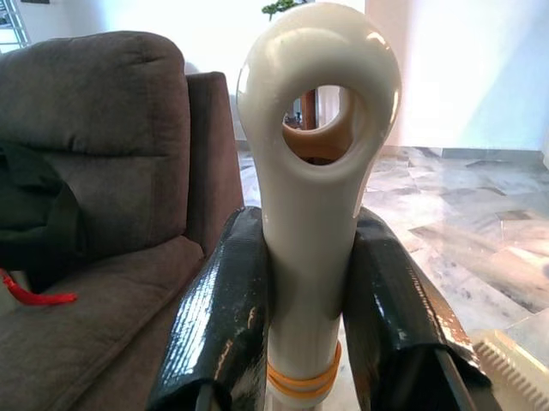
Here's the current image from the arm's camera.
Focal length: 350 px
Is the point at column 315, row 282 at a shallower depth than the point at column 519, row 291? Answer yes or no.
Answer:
Yes
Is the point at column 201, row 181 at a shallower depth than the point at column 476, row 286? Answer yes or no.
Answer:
Yes
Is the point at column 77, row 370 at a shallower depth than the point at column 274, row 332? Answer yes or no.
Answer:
No
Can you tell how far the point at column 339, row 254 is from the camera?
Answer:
Approximately 0.073 meters.
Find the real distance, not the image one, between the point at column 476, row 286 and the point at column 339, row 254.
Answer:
They're about 1.369 meters apart.
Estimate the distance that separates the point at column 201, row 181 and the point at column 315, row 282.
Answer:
Roughly 0.700 meters.
